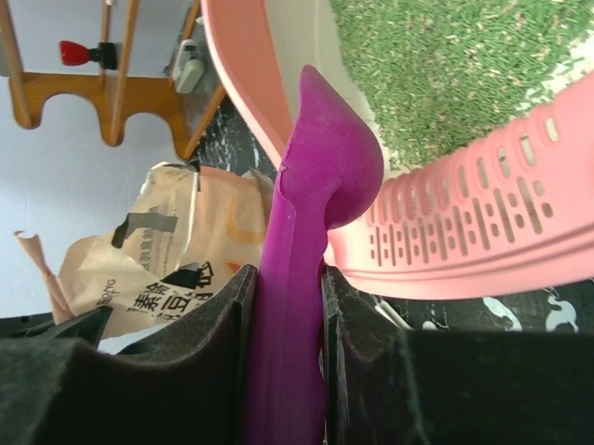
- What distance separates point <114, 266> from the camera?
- About 36.2 centimetres
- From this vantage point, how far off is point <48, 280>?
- About 35.1 centimetres
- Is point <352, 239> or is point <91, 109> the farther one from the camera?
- Point <91, 109>
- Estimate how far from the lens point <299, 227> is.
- About 14.9 centimetres
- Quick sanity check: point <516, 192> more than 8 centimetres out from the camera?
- Yes
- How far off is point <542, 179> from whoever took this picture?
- About 16.0 centimetres
